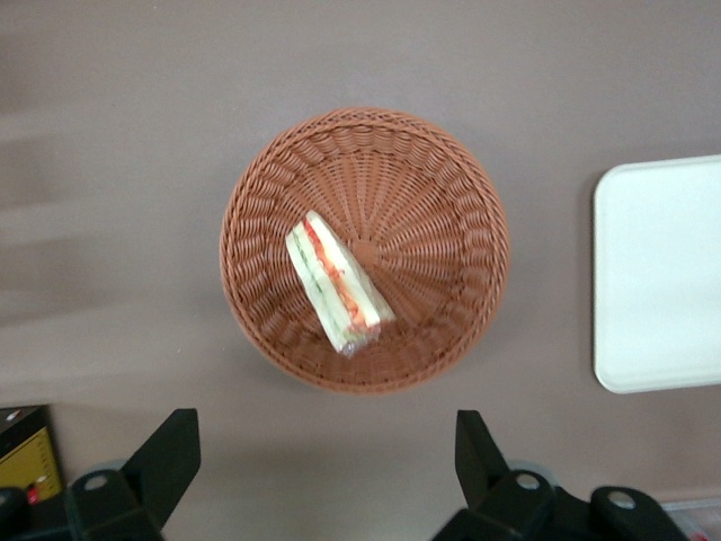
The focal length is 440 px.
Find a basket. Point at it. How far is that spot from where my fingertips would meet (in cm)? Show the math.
Where the fingertips would meet: pixel (331, 416), depth ~ 16.3 cm
Basket: pixel (397, 186), depth ~ 46.5 cm
Ahead = object depth - fingertip depth = 46.5 - 16.3 = 30.2 cm
Right of the fingertips ~ 4.8 cm
Down from the fingertips ~ -14.8 cm
Total distance = sqrt(ahead**2 + right**2 + down**2) = sqrt(30.2**2 + 4.8**2 + (-14.8)**2) = 34.0 cm
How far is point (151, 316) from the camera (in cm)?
50.6
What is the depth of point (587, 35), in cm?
45.6
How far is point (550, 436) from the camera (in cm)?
53.9
